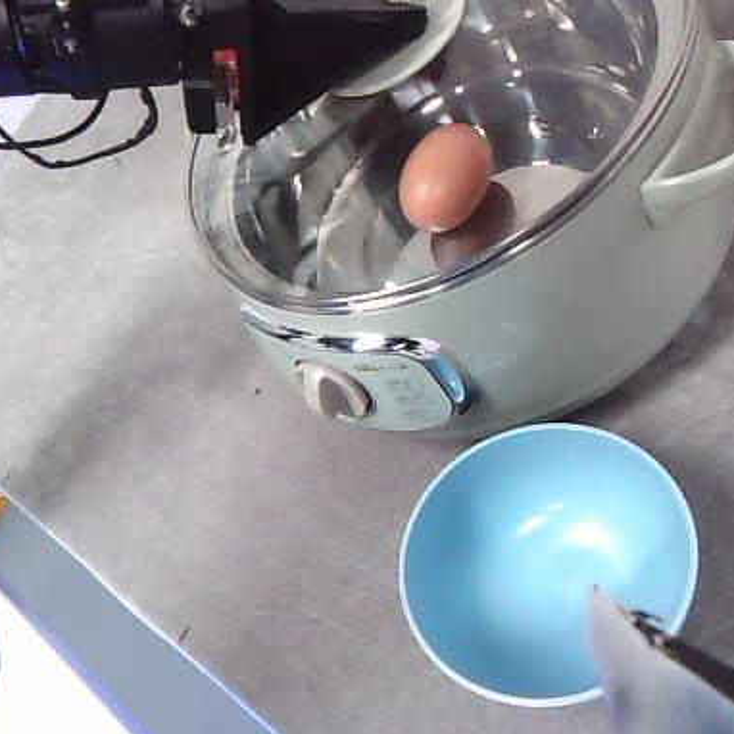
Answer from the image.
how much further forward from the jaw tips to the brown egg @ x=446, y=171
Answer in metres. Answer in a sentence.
Ignoring sideways offset, the brown egg @ x=446, y=171 is ahead of the fingertips along the gripper's pointing direction by 0.333 metres.
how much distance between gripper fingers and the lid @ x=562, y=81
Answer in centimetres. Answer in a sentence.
Right now, the lid @ x=562, y=81 is 40.5 centimetres from the gripper tips.
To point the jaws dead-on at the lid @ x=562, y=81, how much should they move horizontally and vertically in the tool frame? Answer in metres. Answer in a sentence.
To center the lid @ x=562, y=81 on the tool axis, the gripper moves 0.135 metres right and 0.091 metres up.
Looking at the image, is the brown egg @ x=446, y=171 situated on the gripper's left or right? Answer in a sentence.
Relative to the end effector, the brown egg @ x=446, y=171 falls on the right.
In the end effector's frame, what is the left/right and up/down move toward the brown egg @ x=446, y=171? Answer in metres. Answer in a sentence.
The sideways and vertical offset from the gripper's axis to the brown egg @ x=446, y=171 is 0.072 metres right and 0.050 metres up.
